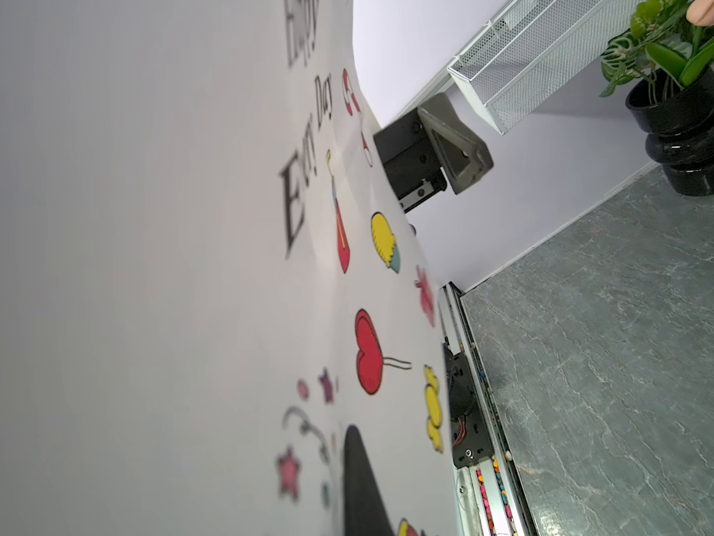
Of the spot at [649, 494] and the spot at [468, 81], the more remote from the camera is the spot at [468, 81].
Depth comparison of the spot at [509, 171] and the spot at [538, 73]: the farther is the spot at [509, 171].
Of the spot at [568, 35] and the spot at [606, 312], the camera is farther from the spot at [606, 312].
